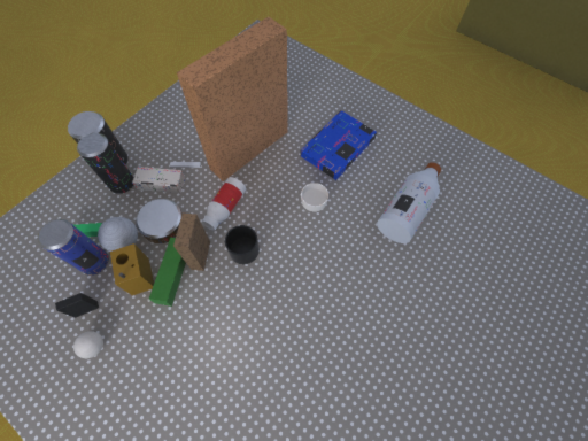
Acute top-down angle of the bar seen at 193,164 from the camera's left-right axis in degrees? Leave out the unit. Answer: 0
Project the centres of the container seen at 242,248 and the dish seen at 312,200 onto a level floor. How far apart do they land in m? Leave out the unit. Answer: 0.175
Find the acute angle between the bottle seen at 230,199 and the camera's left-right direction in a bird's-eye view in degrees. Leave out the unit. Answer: 63
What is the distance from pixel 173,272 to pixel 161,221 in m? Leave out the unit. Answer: 0.107
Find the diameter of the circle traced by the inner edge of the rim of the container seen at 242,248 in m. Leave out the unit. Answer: 0.053
